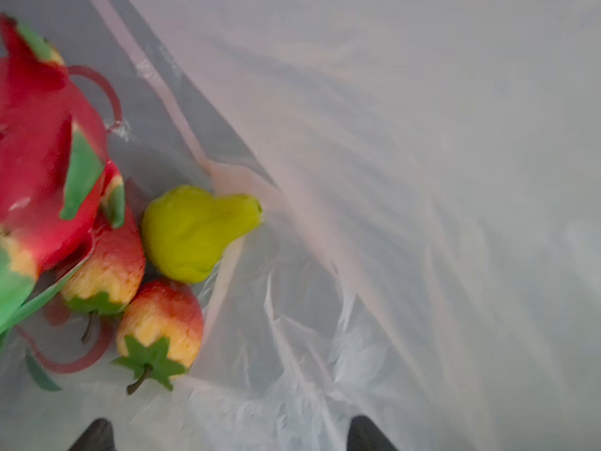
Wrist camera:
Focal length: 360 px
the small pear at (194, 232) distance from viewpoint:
22.8 cm
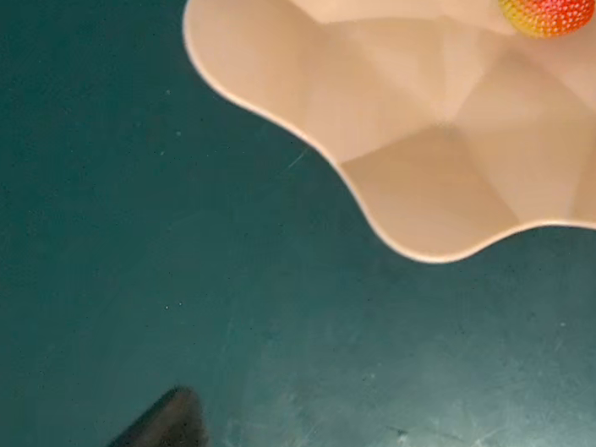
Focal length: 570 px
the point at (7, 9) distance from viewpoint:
29.0 cm
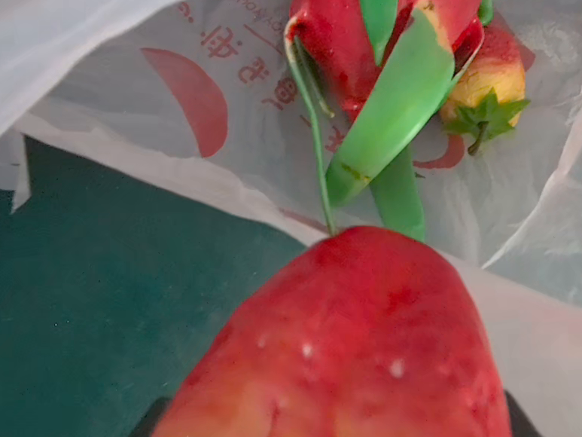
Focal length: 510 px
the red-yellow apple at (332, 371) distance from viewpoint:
7.7 cm
